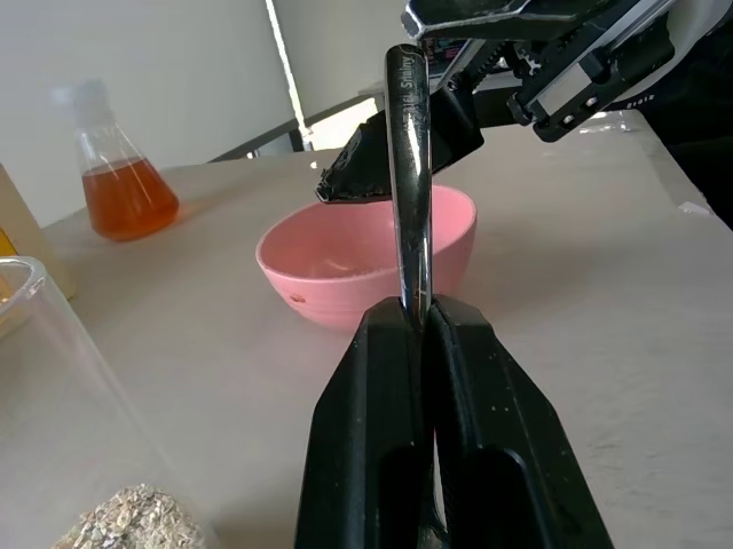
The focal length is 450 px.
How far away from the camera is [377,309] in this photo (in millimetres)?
87

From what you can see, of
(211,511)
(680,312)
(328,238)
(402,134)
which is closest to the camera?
(402,134)

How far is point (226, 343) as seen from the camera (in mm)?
274

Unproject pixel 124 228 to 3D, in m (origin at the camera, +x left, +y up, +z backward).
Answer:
(0.262, 0.052, -0.486)

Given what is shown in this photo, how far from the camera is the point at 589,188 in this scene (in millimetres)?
366

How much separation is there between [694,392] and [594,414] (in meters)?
0.041

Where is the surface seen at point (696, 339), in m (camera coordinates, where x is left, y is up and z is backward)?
(-0.149, -0.029, -0.204)

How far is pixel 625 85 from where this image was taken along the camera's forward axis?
140 mm

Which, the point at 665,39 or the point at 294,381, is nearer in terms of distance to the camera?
the point at 665,39

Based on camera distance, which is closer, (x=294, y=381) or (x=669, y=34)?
(x=669, y=34)

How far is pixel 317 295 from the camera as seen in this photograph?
22.1 centimetres

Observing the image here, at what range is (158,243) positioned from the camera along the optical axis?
17.73 inches

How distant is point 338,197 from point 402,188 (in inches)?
2.48

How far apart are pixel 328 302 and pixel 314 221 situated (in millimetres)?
107

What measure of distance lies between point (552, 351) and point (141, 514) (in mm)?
180

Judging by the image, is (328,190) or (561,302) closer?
(328,190)

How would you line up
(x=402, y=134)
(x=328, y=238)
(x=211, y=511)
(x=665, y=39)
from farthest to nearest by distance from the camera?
1. (x=328, y=238)
2. (x=211, y=511)
3. (x=665, y=39)
4. (x=402, y=134)

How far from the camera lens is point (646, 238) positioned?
285 mm

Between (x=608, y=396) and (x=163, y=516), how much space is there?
0.175 meters

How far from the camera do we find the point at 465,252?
24.5cm

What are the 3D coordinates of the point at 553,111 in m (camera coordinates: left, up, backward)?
(-0.063, 0.056, -0.153)

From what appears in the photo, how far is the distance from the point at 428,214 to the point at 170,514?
0.137 m

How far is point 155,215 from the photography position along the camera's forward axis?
1.642ft
